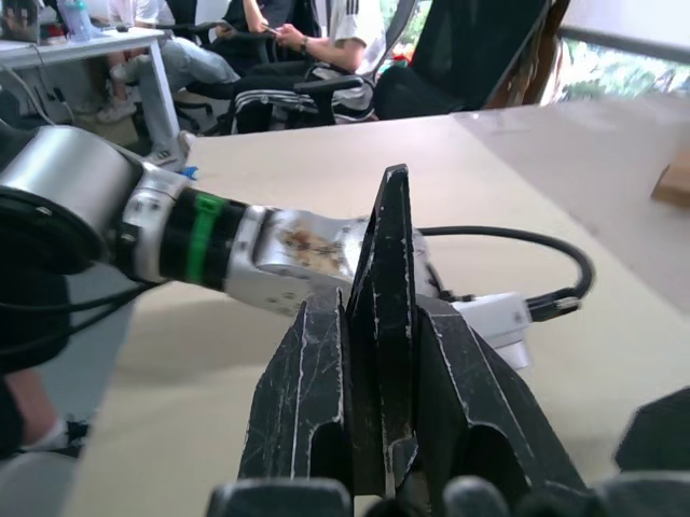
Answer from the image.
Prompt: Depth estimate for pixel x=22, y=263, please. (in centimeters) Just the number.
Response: 22.6

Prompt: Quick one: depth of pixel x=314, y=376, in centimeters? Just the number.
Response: 6.4

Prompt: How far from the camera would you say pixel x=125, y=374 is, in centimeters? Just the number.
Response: 26.7

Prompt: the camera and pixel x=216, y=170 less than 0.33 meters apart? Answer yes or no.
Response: no

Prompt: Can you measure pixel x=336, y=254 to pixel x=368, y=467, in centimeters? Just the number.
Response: 16.2

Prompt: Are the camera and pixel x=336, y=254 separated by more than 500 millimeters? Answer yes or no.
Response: no

